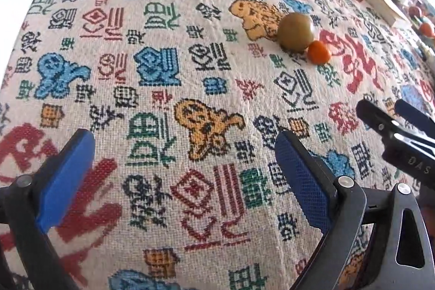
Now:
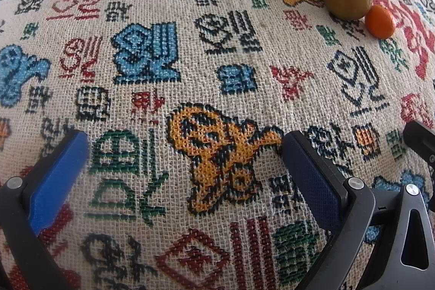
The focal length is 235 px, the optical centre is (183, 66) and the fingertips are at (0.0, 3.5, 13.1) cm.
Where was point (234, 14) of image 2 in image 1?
[214, 45]
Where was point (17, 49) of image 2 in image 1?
[59, 56]
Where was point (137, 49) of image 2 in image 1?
[152, 64]
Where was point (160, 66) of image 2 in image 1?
[168, 76]
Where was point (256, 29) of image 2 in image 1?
[227, 55]
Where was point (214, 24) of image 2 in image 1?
[201, 51]
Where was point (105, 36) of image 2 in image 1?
[129, 54]
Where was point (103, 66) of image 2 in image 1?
[131, 74]
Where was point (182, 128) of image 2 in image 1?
[183, 112]
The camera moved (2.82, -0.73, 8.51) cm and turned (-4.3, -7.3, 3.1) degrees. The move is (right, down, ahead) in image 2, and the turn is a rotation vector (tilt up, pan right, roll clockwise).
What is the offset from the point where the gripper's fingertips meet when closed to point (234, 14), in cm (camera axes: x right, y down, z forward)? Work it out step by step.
In image 1: (214, 45)
Lens distortion: too large to triangulate
Depth ≈ 16.6 cm
Right of the camera ≈ 3.7 cm
Down from the camera ≈ -3.8 cm
Offset = (right, down, depth) − fingertips = (3.7, -3.8, 16.6) − (0.0, 3.5, 13.1) = (3.7, -7.3, 3.5) cm
If I closed now, would that point be between the fingertips? no
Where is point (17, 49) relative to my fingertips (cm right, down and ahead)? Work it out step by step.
In image 1: (59, 56)
Lens distortion: too large to triangulate
Depth ≈ 15.1 cm
Right of the camera ≈ -13.0 cm
Down from the camera ≈ -1.4 cm
Offset = (right, down, depth) − fingertips = (-13.0, -1.4, 15.1) − (0.0, 3.5, 13.1) = (-13.0, -4.9, 2.0) cm
If I closed now, would that point be between the fingertips? no
